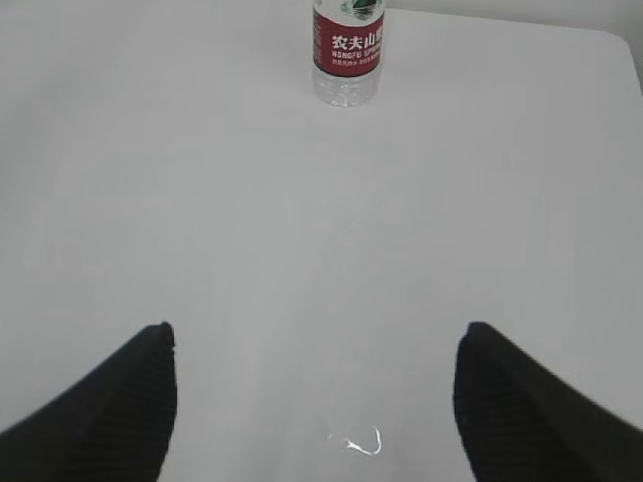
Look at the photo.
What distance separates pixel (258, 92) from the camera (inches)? Depth: 20.6 inches.
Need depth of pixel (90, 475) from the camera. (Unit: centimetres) It's about 8.0 centimetres away.
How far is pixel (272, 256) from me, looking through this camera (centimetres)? Roughly 41.0 centimetres.
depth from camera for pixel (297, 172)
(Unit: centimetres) It's roughly 46.1 centimetres from the lens.
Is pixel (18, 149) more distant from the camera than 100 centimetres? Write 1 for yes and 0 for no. 0
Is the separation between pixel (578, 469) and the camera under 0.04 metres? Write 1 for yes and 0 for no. 0
